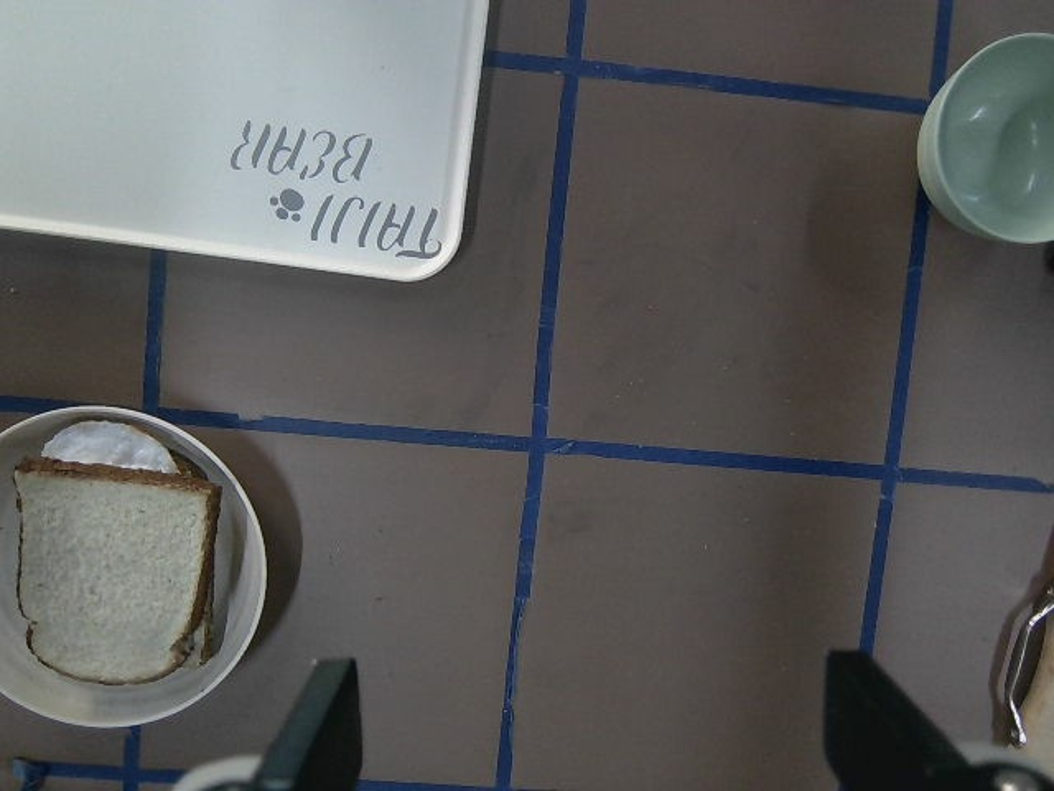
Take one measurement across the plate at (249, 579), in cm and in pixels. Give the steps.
Real size ≈ 20.3 cm
Opposite edges: (133, 411), (133, 725)
Size in pixels = 725 - 411 = 314 px
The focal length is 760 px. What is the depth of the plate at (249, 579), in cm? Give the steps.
Distance from the camera = focal length · real size / size in pixels = 760 · 20.3 / 314 = 49.1 cm
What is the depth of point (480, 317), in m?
0.489
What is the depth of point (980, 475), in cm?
51.9
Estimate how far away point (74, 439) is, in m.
0.460
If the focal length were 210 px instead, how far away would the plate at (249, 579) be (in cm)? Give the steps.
Distance from the camera = focal length · real size / size in pixels = 210 · 20.3 / 314 = 13.6 cm
